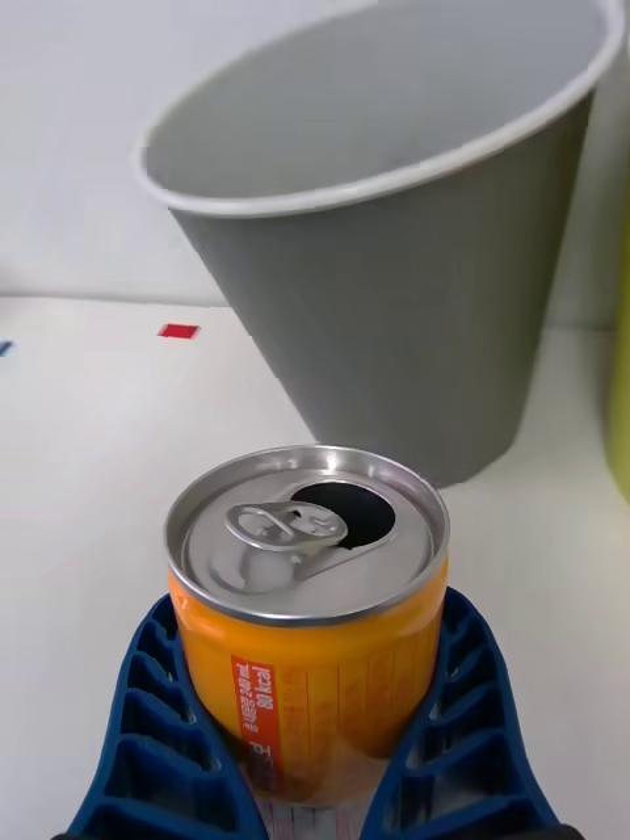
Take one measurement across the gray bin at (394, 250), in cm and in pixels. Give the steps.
Physical size ~ 19.5 cm
Edges: (141, 141), (558, 252)
Apparent size = sqrt((558 - 141)**2 + (252 - 141)**2) = 432 px
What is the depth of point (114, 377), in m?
0.508
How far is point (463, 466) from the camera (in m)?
0.324
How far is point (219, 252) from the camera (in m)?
0.202
